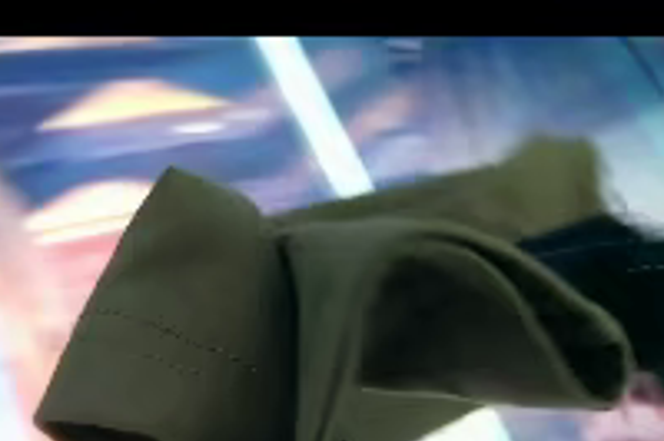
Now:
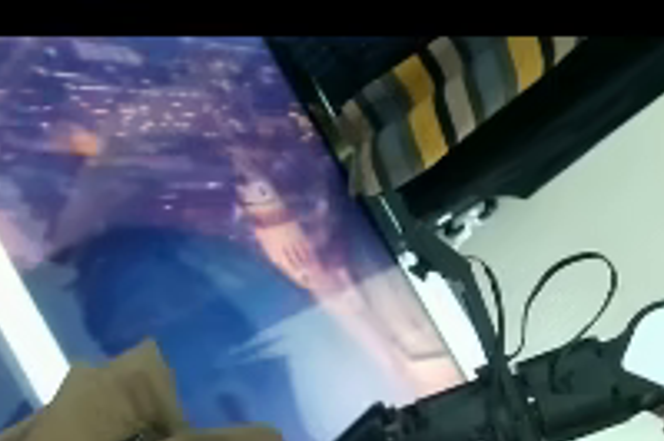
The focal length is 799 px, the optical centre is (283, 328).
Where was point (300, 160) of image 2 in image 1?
out of view
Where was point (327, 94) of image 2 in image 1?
out of view
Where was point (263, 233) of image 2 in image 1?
out of view
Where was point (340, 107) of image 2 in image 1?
out of view
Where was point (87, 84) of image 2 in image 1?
out of view
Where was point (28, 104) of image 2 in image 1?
out of view
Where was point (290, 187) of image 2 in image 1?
out of view
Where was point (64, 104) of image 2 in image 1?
out of view
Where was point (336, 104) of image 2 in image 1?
out of view
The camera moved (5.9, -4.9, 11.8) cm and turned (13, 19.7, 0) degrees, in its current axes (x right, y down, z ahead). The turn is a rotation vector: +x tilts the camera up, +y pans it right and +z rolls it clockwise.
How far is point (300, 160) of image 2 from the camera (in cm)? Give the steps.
Same point in image 1: out of view, so can't triangulate
Estimated depth ≈ 81.9 cm
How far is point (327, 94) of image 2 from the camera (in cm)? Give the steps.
Same point in image 1: out of view, so can't triangulate
Estimated depth ≈ 94.4 cm
